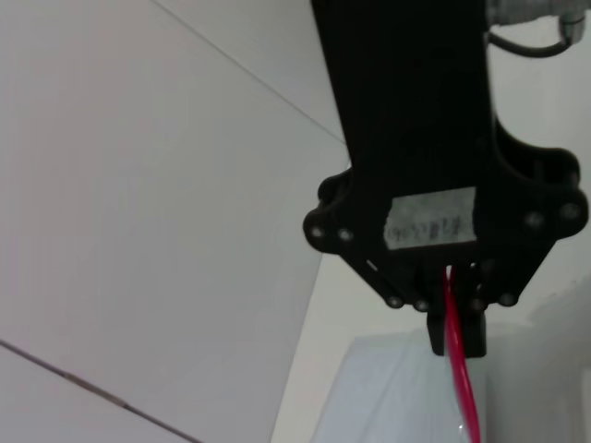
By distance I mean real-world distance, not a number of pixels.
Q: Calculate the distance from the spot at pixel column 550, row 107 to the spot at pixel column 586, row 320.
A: 22 centimeters
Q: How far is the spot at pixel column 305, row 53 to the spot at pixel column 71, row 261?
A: 47 centimeters
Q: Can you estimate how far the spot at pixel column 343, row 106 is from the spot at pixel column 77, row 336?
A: 36 centimeters
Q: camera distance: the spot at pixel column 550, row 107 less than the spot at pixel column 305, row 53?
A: yes
